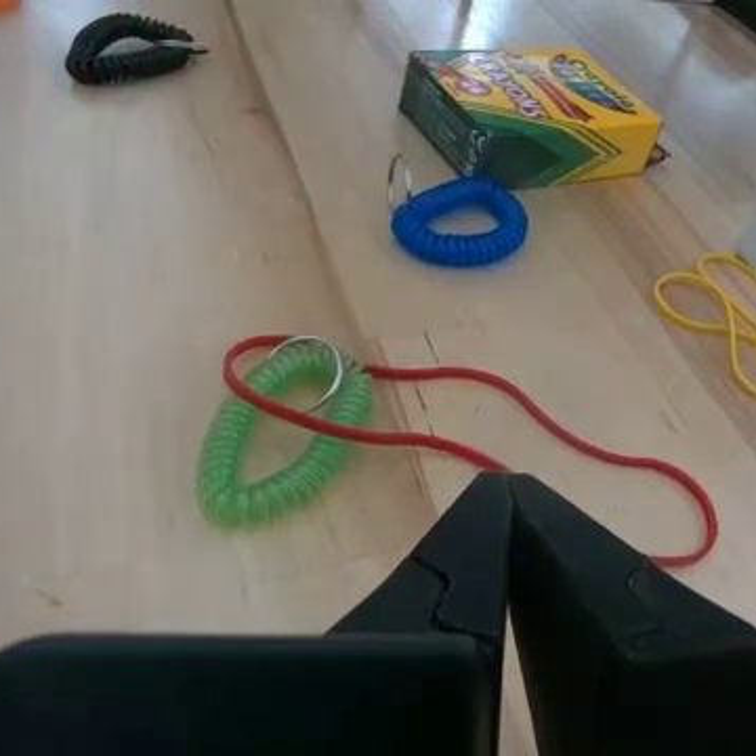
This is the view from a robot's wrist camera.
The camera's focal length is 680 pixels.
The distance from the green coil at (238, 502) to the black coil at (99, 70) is 0.213 metres.
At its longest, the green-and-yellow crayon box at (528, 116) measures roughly 0.111 metres.
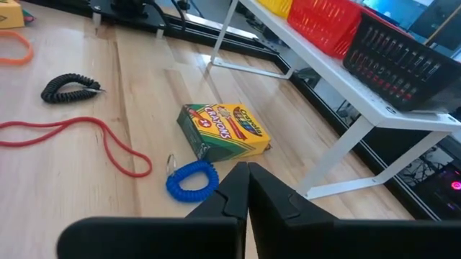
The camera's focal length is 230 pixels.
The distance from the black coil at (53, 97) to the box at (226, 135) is 0.183 metres.
